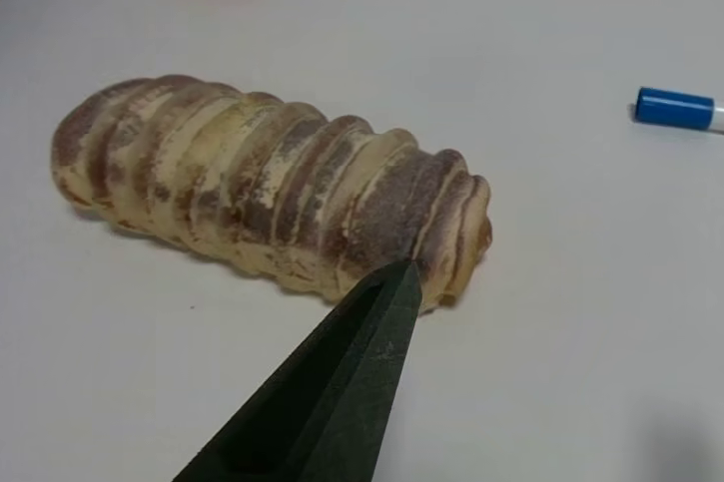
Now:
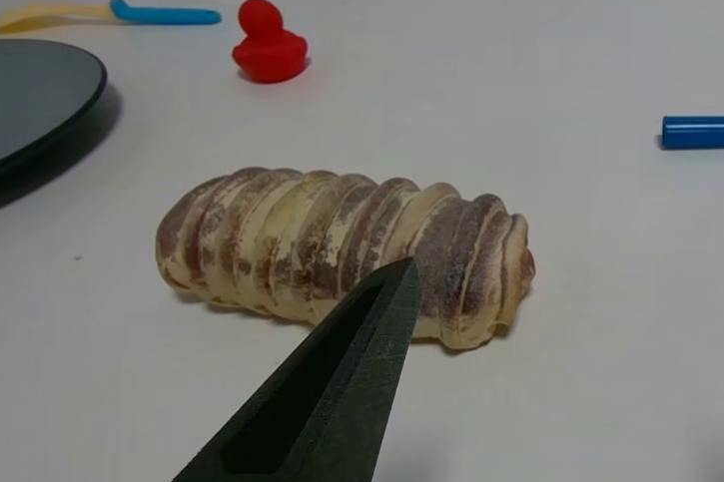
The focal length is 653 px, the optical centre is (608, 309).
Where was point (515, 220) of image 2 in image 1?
[477, 183]
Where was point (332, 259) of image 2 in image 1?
[267, 200]
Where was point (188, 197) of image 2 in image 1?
[96, 98]
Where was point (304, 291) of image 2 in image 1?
[231, 231]
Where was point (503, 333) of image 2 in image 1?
[450, 303]
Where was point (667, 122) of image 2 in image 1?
[643, 93]
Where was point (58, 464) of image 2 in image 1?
out of view
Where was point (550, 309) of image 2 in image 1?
[503, 283]
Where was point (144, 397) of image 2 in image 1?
[24, 328]
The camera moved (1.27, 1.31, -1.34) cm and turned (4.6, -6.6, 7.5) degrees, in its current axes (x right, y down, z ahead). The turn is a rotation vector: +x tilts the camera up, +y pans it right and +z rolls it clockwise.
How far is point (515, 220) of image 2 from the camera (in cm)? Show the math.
Match in image 1: (477, 183)
Lens distortion: small
Without the rotation = (477, 183) rotated by (-4.6, 6.6, -7.5) degrees = (543, 251)
Disparity in y = 251 - 220 = 31 px
Pixels from centre = 251 - 309 = -58 px
Depth = (focal length * move down - pixels from centre * move ahead) / disparity = (653 * 1.31 - (-58) * (-1.34)) / 31 = (855.43 - 77.72) / 31 = 777.71 / 31 = 25.1 cm
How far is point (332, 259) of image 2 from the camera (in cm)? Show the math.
Match in image 1: (267, 200)
Lens distortion: small
Without the rotation = (267, 200) rotated by (-4.6, 6.6, -7.5) degrees = (352, 295)
Disparity in y = 295 - 259 = 36 px
Pixels from centre = 295 - 309 = -14 px
Depth = (focal length * move down - pixels from centre * move ahead) / disparity = (653 * 1.31 - (-14) * (-1.34)) / 36 = (855.43 - 18.76) / 36 = 836.67 / 36 = 23.2 cm
